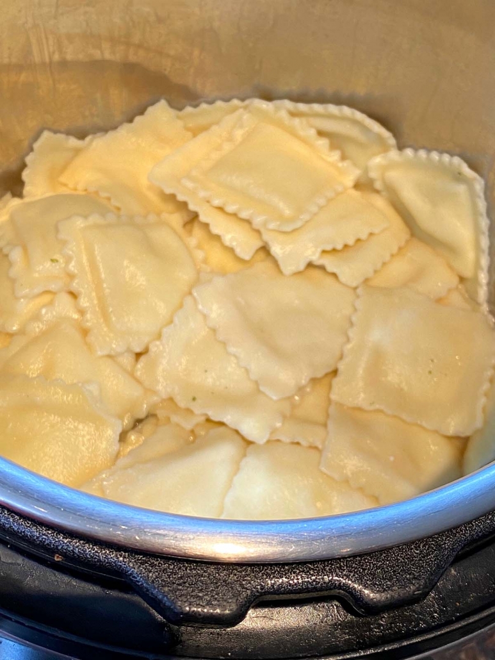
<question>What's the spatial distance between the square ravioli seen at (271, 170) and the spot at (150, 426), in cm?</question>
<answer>about 10.6 cm</answer>
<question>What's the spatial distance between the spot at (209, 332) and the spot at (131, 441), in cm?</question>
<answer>about 4.7 cm</answer>
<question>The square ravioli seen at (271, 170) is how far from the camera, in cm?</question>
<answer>about 33.3 cm</answer>
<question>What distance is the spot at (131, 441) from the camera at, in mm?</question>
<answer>about 305 mm</answer>
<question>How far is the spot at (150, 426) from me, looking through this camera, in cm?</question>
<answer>about 31.0 cm</answer>
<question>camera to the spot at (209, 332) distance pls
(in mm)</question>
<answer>about 315 mm</answer>
